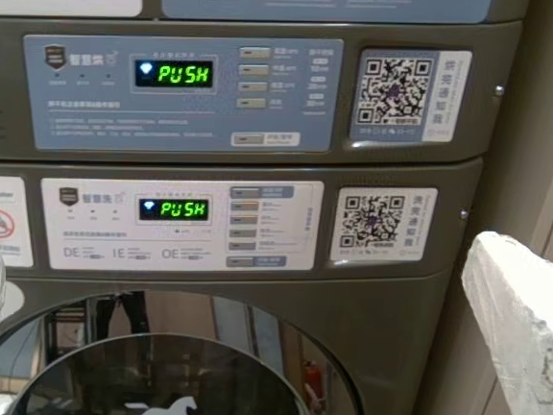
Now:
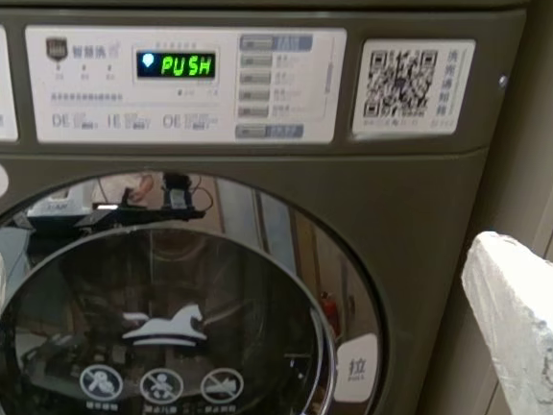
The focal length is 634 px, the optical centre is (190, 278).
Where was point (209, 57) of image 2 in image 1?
[203, 203]
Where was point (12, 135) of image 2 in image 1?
[27, 263]
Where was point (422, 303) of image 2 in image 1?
[396, 394]
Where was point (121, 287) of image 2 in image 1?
[124, 382]
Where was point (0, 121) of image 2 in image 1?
[17, 251]
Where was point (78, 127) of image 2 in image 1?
[86, 257]
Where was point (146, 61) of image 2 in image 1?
[147, 205]
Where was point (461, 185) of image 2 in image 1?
[428, 300]
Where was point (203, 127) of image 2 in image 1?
[197, 258]
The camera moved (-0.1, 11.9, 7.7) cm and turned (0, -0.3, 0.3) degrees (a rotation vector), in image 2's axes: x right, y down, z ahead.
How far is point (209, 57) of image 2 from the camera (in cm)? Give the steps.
In image 1: (203, 203)
Lens distortion: small
Without the rotation = (203, 203) rotated by (0, 0.3, -0.3) degrees = (206, 203)
Shift in y = 203 - 57 = 146 px
Pixels from centre = 203 - 278 = -75 px
Depth = (focal length × move down - pixels from centre × move ahead) / shift = (634 × 11.9 - (-75) × 7.7) / 146 = (7544.6 - (-577.5)) / 146 = 8122.1 / 146 = 55.6 cm
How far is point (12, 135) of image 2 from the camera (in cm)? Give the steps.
In image 1: (27, 263)
Lens distortion: small
Without the rotation = (27, 263) rotated by (0, 0.3, -0.3) degrees = (30, 264)
Shift in y = 264 - 135 = 129 px
Pixels from centre = 264 - 278 = -14 px
Depth = (focal length × move down - pixels from centre × move ahead) / shift = (634 × 11.9 - (-14) × 7.7) / 129 = (7544.6 - (-107.8)) / 129 = 7652.4 / 129 = 59.3 cm
